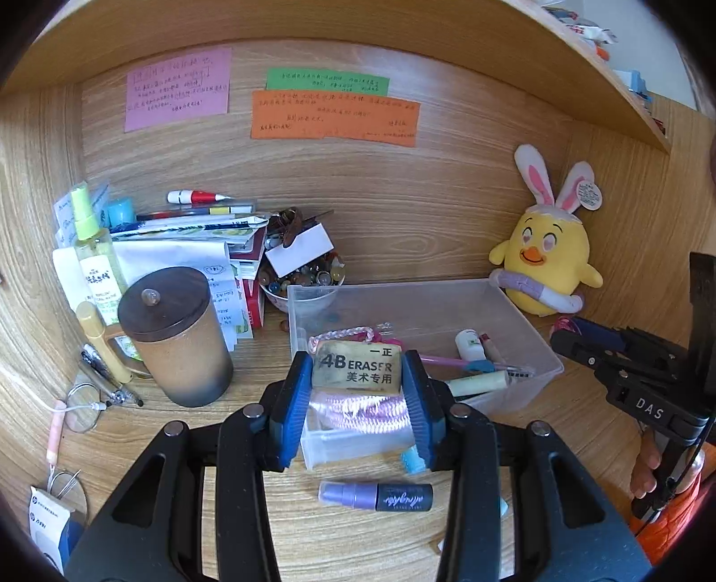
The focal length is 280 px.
Checking the spot at column 323, row 69 against the spot at column 517, row 185, the one with less depth is the spot at column 323, row 69.
The distance from the camera to the spot at column 134, row 277 comes out to 7.8 inches.
In the comparison between the spot at column 406, row 490 and the spot at column 414, row 287, the closer to the camera is the spot at column 406, row 490.
The z-distance from the camera to the spot at column 387, row 403 is 6.2 inches.
The estimated depth of the spot at column 484, row 318 from the camera is 13.5 inches.
The straight-line distance between the spot at column 323, row 69 and the spot at column 517, row 185 is 13.9 inches.
